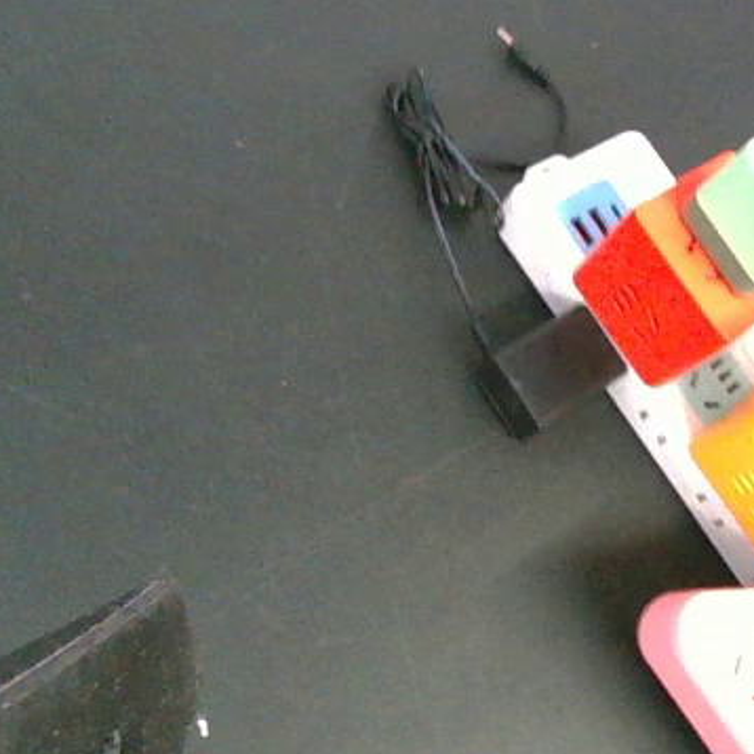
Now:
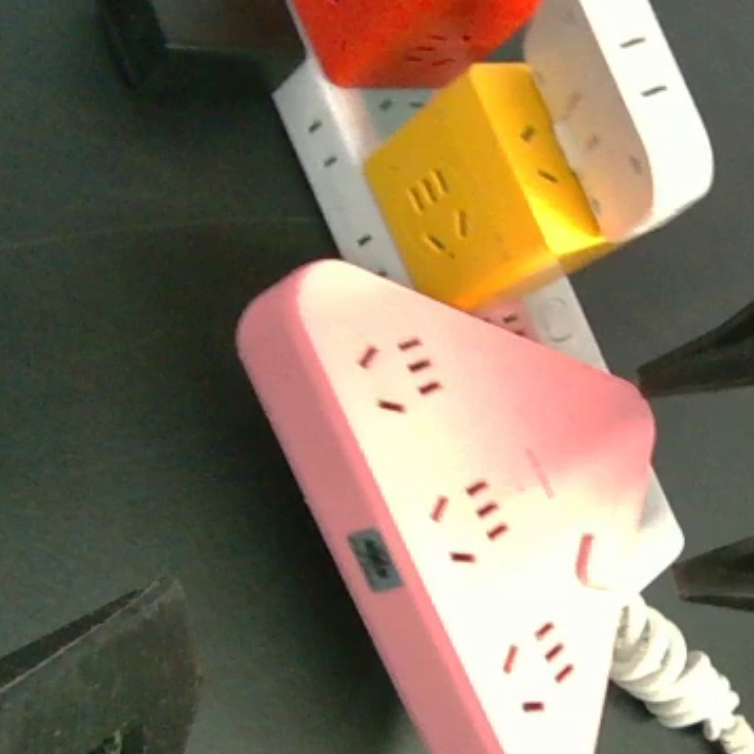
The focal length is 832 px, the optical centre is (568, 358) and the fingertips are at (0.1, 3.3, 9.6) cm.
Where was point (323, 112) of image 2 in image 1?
[648, 405]
